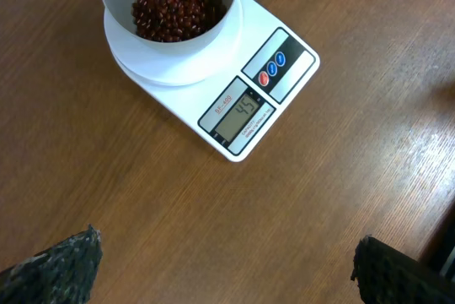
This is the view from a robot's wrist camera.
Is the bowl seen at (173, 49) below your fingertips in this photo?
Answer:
no
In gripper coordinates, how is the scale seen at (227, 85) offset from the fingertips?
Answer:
left: 0.5cm / up: 0.8cm / forward: 22.1cm
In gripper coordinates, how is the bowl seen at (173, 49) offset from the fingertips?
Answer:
left: 5.1cm / up: 4.8cm / forward: 18.5cm
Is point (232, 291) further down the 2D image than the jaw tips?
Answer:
yes
